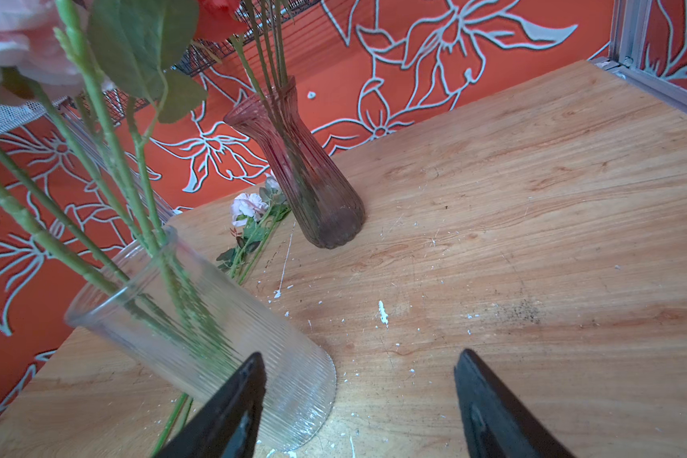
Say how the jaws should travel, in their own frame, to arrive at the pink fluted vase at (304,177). 2.9 inches to the left, 1.5 inches down, 10.9 inches forward
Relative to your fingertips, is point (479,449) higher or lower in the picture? lower
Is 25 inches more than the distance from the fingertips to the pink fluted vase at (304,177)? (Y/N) Y
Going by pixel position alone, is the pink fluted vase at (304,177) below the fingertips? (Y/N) N
